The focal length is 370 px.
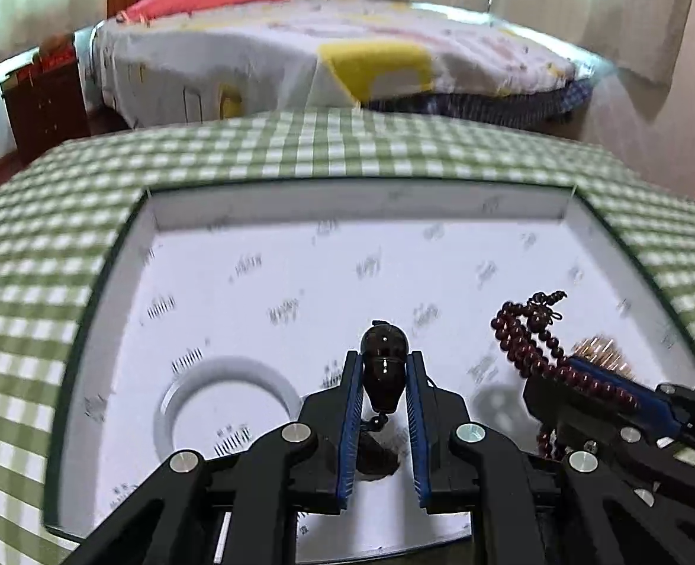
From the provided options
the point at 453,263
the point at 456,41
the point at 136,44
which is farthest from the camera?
the point at 136,44

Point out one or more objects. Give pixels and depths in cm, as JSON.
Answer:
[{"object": "dark tassel", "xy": [376, 454], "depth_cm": 14.3}, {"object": "red beads", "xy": [533, 333], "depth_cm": 13.2}, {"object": "dark oval pendant", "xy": [383, 374], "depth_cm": 11.8}, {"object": "round hollow", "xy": [225, 401], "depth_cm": 15.6}, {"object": "white tray", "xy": [107, 270], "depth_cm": 16.7}, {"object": "bed", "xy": [326, 51], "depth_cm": 40.8}]

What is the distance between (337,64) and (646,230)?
42.0 cm

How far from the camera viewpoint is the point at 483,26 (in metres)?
1.152

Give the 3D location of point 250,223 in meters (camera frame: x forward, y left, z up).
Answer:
(0.243, 0.067, 0.040)

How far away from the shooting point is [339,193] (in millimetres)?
239

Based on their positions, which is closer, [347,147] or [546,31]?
[347,147]

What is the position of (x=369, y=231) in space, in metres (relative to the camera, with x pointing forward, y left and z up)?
(0.245, -0.014, 0.035)

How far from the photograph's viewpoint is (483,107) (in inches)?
27.83

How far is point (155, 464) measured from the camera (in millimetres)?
130

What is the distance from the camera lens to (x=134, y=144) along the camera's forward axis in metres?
0.332

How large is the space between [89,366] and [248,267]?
0.367 ft

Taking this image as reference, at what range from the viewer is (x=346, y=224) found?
0.814 feet

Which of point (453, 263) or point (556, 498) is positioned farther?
point (453, 263)

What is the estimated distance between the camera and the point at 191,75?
0.626 meters

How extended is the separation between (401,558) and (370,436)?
2.20 inches

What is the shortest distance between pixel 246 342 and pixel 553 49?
5.737ft

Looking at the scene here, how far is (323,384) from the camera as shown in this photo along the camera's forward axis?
0.166 metres
